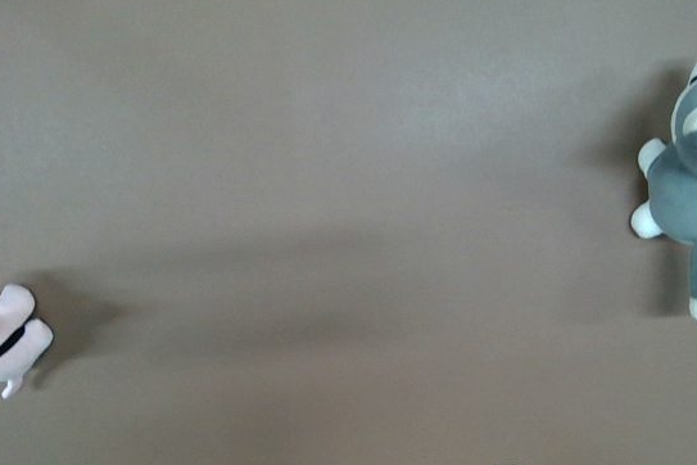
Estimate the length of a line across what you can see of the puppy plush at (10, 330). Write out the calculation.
Actual size ≈ 14.7 cm
Endpoints: (10, 284), (10, 396)
Apparent size = 396 - 284 = 112 px
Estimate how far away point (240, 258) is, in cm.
61.8
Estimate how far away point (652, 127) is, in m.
0.56
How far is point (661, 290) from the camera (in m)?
0.61
